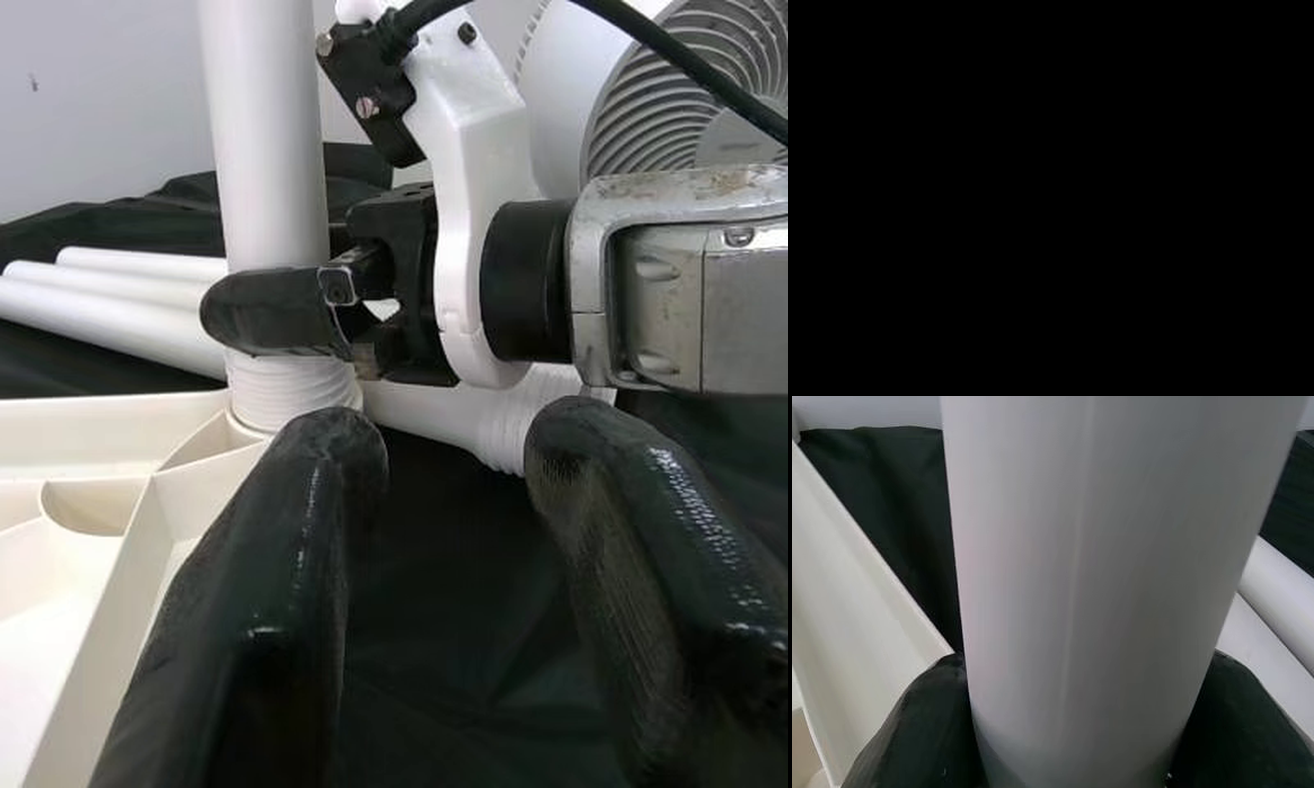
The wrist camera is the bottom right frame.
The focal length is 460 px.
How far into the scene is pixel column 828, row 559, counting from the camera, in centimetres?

21.9 cm

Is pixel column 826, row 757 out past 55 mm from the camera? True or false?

True

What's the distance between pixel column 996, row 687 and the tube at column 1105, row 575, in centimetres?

2.2 cm

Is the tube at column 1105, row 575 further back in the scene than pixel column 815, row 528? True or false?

False

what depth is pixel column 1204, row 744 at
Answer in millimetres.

67 mm

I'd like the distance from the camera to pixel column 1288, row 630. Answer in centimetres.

15.7 cm

